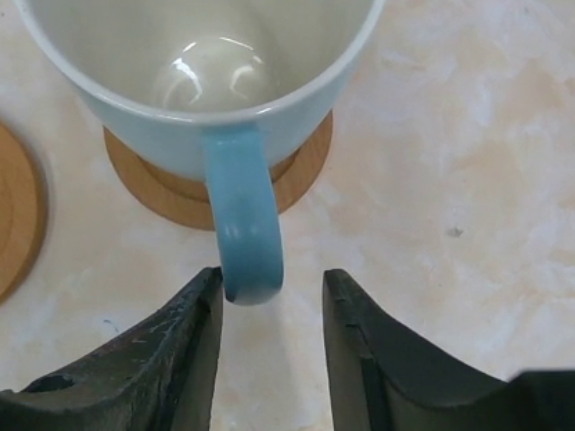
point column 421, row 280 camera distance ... 8 inches
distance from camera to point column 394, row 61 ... 9 inches
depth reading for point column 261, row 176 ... 4 inches
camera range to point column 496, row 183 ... 9 inches
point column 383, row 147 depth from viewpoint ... 9 inches
